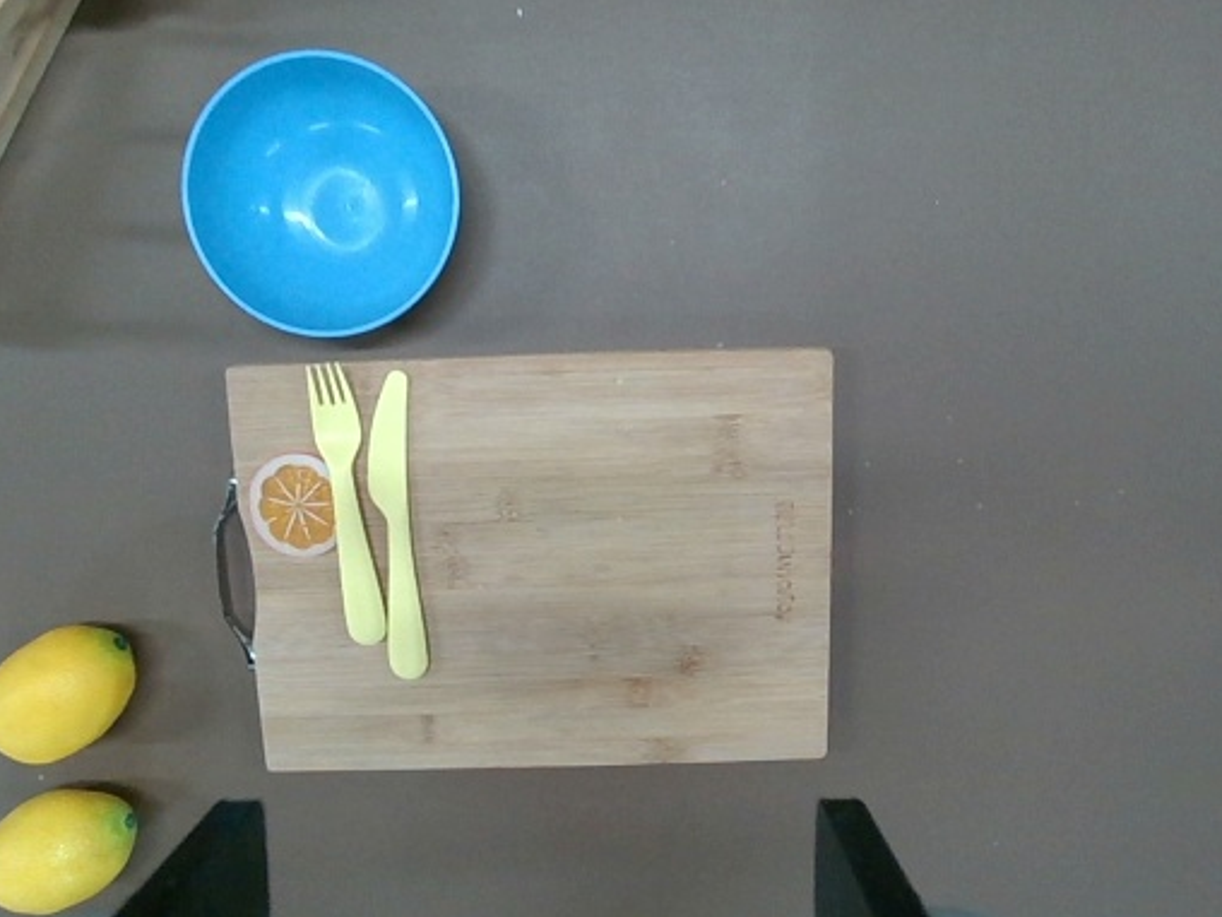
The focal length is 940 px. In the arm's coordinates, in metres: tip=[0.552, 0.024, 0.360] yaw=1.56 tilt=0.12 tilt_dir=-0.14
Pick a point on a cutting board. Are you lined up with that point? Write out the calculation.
Cutting board: at (624, 506)
Going straight down, the gripper lands at: (592, 449)
Offset right in the picture ≈ 0.017 m
Offset up in the picture ≈ -0.033 m
Picture right, in the arm's axes = (cos(yaw), sin(yaw)) = (cos(1.56), sin(1.56)) = (0.011, 1.000)
Picture up, in the arm's axes = (-sin(yaw), cos(yaw)) = (-1.000, 0.011)
Move = offset right × picture right + offset up × picture up = 0.017 × (0.011, 1.000) + (-0.033) × (-1.000, 0.011) = (0.033, 0.017) m
Goal = tip + move = (0.552, 0.024) + (0.033, 0.017) = (0.585, 0.041) m
Distance to move = √(0.033² + 0.017²) = 0.037 m
Lined up (within 0.02 m)? 0.037 ≥ 0.02, so no
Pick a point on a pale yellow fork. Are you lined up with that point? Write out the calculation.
Pale yellow fork: at (335, 410)
Going straight down, the gripper lands at: (592, 449)
Offset right in the picture ≈ -0.138 m
Offset up in the picture ≈ 0.025 m
Picture right, in the arm's axes = (cos(yaw), sin(yaw)) = (cos(1.56), sin(1.56)) = (0.011, 1.000)
Picture up, in the arm's axes = (-sin(yaw), cos(yaw)) = (-1.000, 0.011)
Move = offset right × picture right + offset up × picture up = -0.138 × (0.011, 1.000) + 0.025 × (-1.000, 0.011) = (-0.027, -0.138) m
Goal = tip + move = (0.552, 0.024) + (-0.027, -0.138) = (0.525, -0.114) m
Distance to move = √((-0.027)² + (-0.138)²) = 0.141 m
Lined up (within 0.02 m)? 0.141 ≥ 0.02, so no
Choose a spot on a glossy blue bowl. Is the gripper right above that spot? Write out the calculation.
Glossy blue bowl: at (318, 167)
Going straight down, the gripper lands at: (592, 449)
Offset right in the picture ≈ -0.139 m
Offset up in the picture ≈ 0.152 m
Picture right, in the arm's axes = (cos(yaw), sin(yaw)) = (cos(1.56), sin(1.56)) = (0.011, 1.000)
Picture up, in the arm's axes = (-sin(yaw), cos(yaw)) = (-1.000, 0.011)
Move = offset right × picture right + offset up × picture up = -0.139 × (0.011, 1.000) + 0.152 × (-1.000, 0.011) = (-0.154, -0.137) m
Goal = tip + move = (0.552, 0.024) + (-0.154, -0.137) = (0.398, -0.113) m
Distance to move = √((-0.154)² + (-0.137)²) = 0.206 m
Lined up (within 0.02 m)? 0.206 ≥ 0.02, so no
